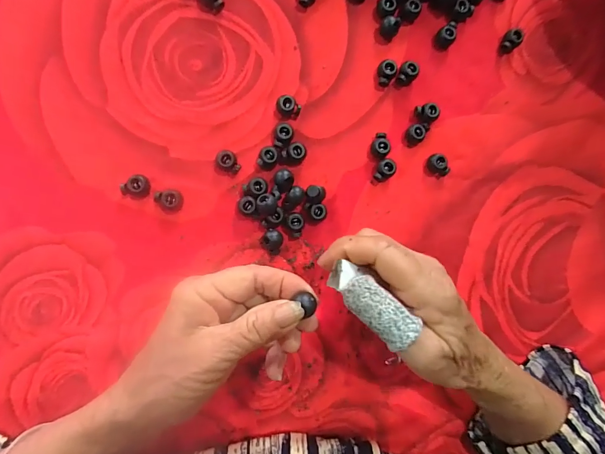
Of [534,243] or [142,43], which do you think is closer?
[142,43]

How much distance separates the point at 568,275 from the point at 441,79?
202 mm

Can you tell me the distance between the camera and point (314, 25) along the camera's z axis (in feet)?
0.910

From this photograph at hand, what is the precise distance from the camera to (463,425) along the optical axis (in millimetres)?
281

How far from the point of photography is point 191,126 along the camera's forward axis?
265mm

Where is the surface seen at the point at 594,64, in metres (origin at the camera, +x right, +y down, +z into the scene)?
(0.263, -0.146, 0.311)

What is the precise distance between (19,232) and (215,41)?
19.9cm

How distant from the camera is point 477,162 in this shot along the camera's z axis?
0.967 ft

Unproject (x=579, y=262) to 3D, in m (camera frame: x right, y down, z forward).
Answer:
(0.241, 0.030, 0.301)

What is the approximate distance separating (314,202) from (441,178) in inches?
4.32

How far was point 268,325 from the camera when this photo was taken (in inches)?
7.68

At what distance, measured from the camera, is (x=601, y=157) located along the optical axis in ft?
1.015

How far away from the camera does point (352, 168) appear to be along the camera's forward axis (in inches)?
11.02

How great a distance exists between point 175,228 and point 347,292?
14.4 cm

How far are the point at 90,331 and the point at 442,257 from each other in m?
0.277

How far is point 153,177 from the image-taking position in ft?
0.848

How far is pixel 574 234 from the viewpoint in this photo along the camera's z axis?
0.303m

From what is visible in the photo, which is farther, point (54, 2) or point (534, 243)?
point (534, 243)

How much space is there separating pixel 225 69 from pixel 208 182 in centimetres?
8.9

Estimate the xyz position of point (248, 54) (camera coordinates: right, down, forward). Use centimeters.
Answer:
(-4.2, -13.5, 27.0)
